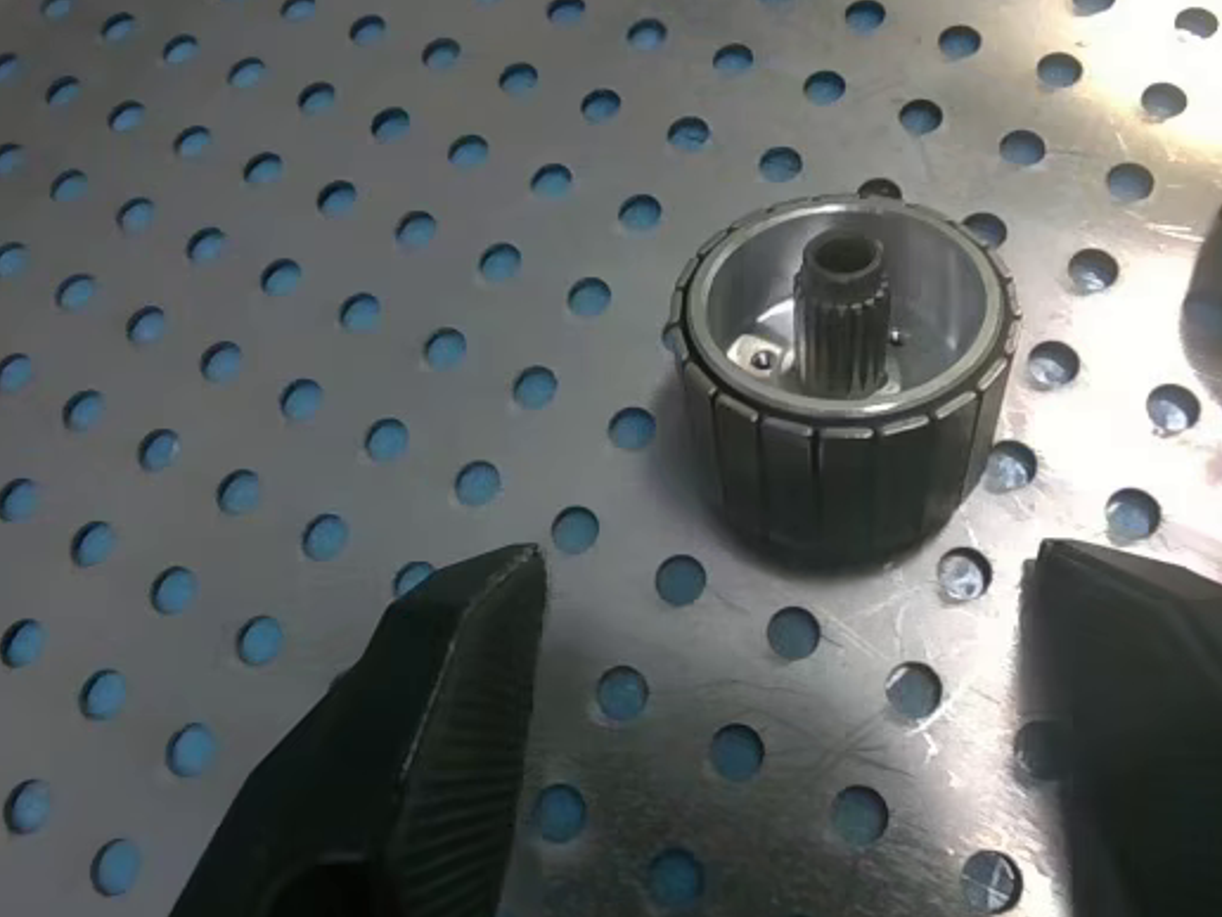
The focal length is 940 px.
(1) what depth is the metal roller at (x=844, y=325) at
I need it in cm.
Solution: 9.4 centimetres
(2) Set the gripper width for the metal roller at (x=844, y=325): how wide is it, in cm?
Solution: 3.4 centimetres
